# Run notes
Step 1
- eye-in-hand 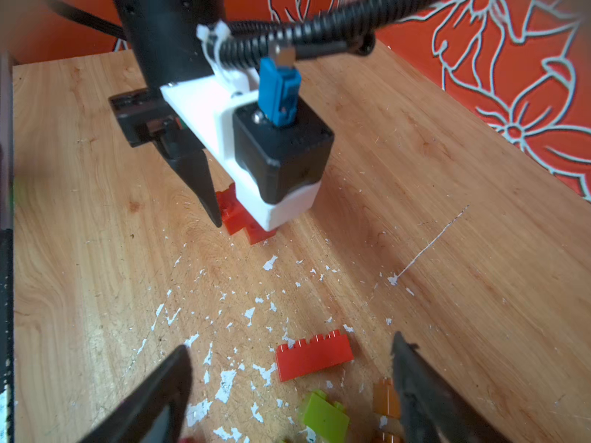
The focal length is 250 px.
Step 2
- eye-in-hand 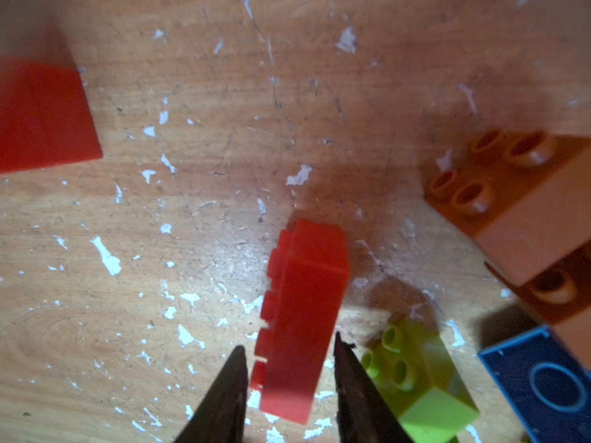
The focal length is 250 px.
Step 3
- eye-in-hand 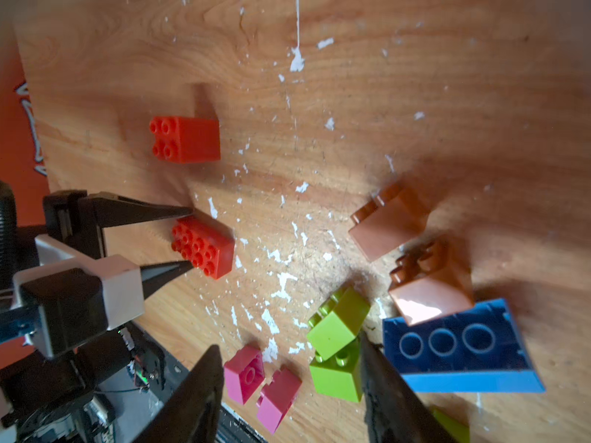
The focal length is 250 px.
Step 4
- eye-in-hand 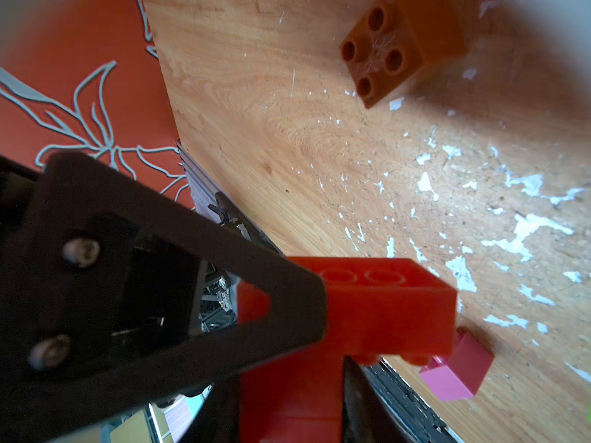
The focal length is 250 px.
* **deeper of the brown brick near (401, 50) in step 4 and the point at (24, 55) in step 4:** The point at (24, 55) in step 4.
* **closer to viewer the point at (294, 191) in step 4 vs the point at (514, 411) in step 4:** The point at (514, 411) in step 4.
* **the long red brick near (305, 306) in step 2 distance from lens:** 0.077 meters.
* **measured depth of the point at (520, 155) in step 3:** 0.114 meters.
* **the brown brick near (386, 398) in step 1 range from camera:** 0.207 meters.
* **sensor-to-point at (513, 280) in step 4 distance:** 0.136 meters.
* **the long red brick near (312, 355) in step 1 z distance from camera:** 0.211 meters.
